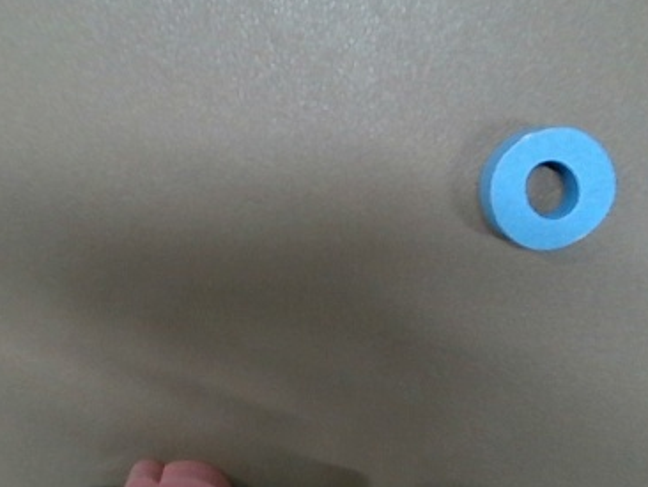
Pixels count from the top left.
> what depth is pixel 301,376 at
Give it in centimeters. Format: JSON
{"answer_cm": 15}
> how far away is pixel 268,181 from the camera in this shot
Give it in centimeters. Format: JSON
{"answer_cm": 15}
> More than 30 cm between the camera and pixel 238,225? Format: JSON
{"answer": false}
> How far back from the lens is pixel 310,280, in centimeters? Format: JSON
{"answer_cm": 15}
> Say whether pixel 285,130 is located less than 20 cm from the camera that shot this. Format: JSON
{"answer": true}
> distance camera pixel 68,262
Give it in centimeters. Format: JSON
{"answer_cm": 15}
